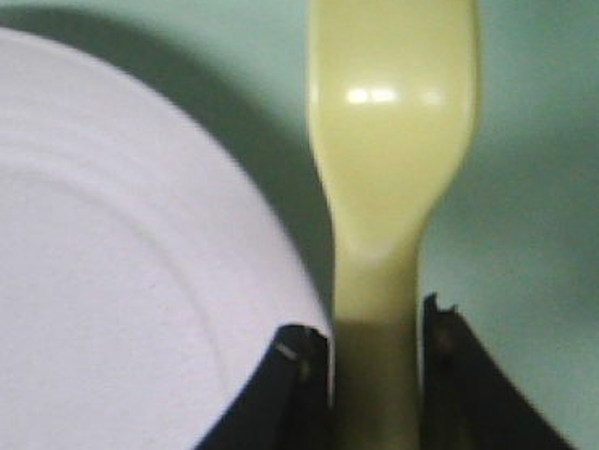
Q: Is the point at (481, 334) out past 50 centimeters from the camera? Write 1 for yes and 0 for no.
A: 0
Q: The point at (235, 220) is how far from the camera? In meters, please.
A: Estimated at 0.214 meters.
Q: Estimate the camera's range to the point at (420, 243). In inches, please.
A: It's about 4.3 inches away.
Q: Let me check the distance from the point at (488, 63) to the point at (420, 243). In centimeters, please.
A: Estimated: 11.1 centimeters.
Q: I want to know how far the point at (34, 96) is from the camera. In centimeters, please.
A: Roughly 22.6 centimeters from the viewpoint.
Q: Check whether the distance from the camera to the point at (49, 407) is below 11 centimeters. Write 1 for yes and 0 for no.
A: 0
